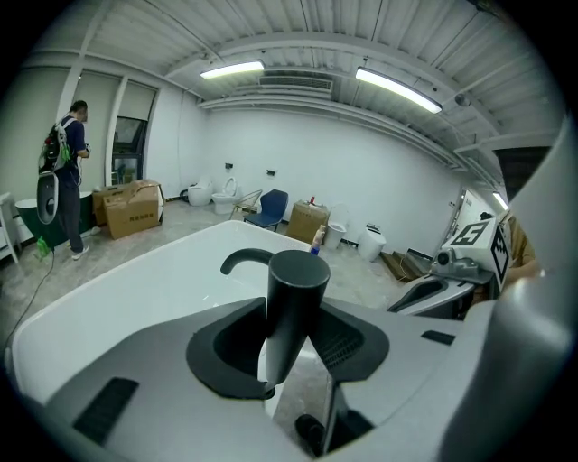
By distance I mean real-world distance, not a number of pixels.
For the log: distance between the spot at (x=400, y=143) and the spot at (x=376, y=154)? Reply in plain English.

Estimated: 64 centimetres.

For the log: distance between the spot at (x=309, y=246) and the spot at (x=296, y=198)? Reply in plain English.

Estimated: 206 centimetres.

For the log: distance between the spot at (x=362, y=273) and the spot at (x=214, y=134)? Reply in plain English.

Estimated: 447 centimetres.

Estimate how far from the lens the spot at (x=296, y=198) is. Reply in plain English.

I'd say 286 centimetres.

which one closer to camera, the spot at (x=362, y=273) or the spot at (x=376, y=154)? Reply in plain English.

The spot at (x=362, y=273), it seems.

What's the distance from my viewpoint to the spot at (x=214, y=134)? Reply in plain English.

The camera is 282 centimetres from the spot at (x=214, y=134).

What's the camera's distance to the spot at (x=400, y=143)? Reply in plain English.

The spot at (x=400, y=143) sits about 196 centimetres away.

